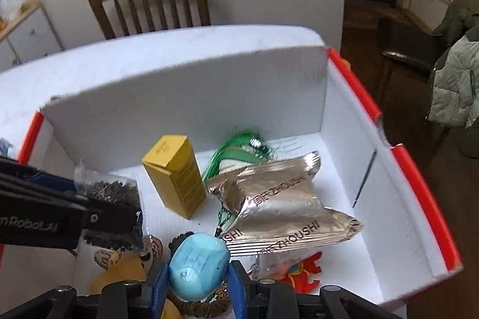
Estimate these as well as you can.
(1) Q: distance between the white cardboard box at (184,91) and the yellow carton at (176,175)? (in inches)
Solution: Around 3.3 in.
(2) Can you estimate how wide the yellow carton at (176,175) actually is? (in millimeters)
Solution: roughly 41 mm
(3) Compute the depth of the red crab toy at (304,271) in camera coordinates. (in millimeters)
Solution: The camera is 215 mm from the red crab toy at (304,271).
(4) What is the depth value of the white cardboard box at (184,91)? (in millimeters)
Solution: About 258 mm.
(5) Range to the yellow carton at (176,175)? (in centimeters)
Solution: Estimated at 22.8 cm.
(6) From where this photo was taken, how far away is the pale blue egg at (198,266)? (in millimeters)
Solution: Roughly 123 mm from the viewpoint.
